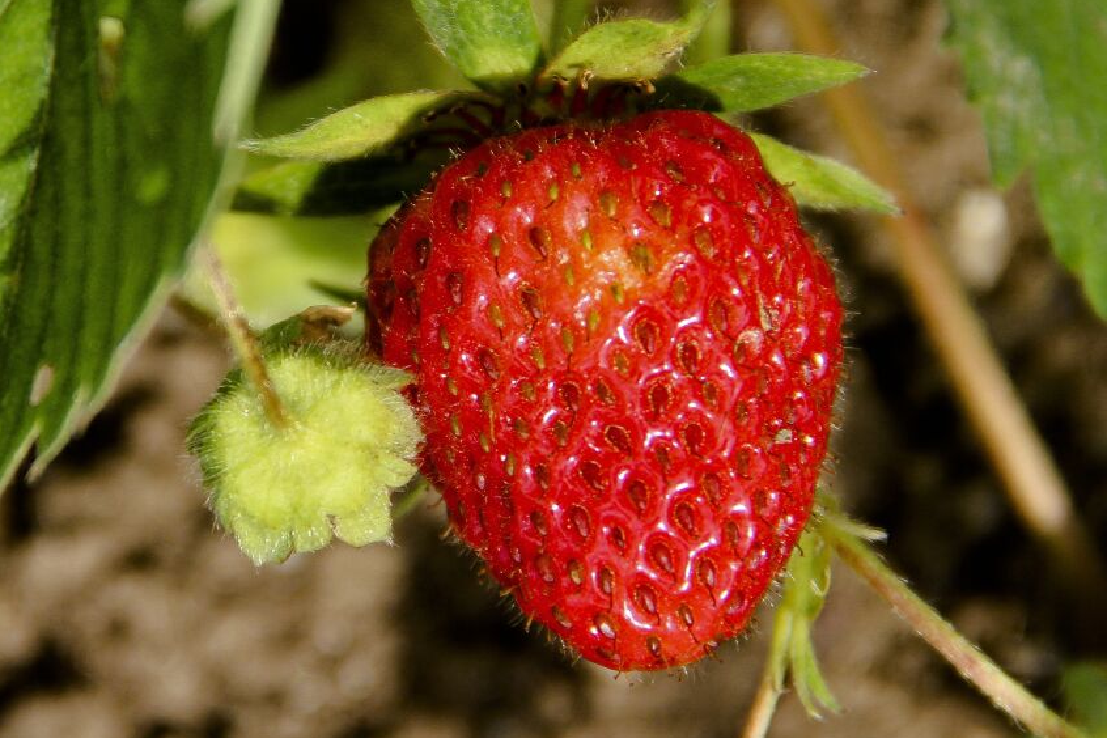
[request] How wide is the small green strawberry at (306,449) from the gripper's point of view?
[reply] 1.3 cm
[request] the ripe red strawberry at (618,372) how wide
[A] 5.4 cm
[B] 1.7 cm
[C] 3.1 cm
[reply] C
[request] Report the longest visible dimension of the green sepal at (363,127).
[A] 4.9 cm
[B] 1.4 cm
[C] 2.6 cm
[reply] B
